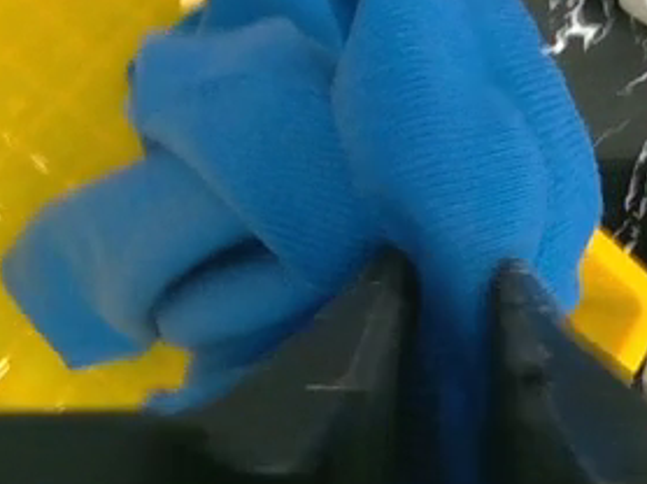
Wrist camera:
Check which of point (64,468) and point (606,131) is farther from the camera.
point (606,131)
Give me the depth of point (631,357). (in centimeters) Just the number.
40.5
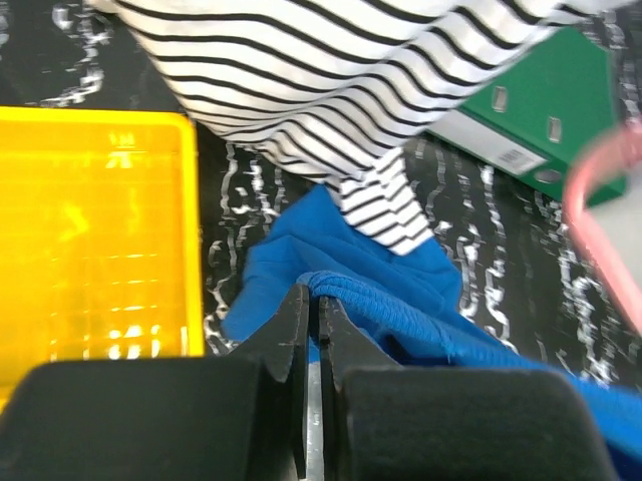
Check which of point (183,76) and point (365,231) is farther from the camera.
point (365,231)
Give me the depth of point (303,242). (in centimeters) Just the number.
39.8
